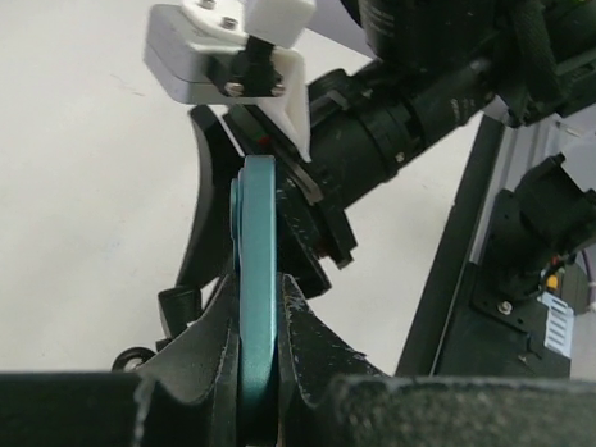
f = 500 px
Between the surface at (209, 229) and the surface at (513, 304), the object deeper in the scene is the surface at (513, 304).
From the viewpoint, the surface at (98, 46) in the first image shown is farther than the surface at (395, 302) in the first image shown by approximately 121 mm.
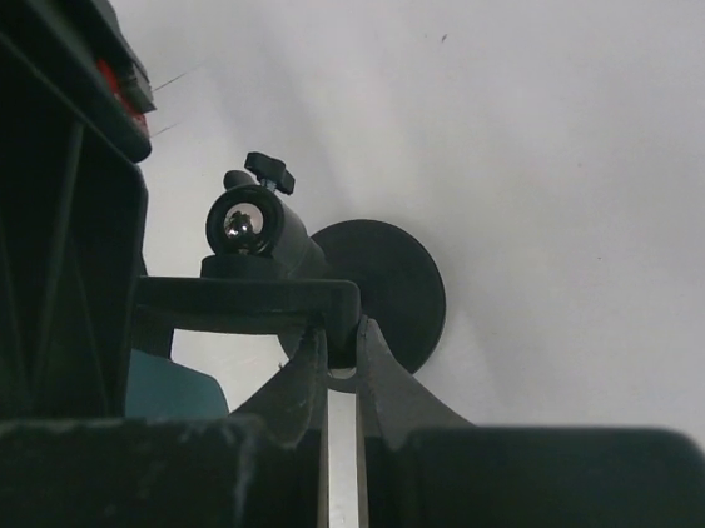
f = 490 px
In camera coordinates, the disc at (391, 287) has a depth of 312 mm.
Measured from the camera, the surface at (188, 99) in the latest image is 396 mm away.
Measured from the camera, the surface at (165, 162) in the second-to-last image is 575 mm away.
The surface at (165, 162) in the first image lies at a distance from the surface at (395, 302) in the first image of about 301 mm.
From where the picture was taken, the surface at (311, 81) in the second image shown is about 374 mm away.
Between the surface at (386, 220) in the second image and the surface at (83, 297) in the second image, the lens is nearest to the surface at (83, 297) in the second image.
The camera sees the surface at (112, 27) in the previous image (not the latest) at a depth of 690 mm.
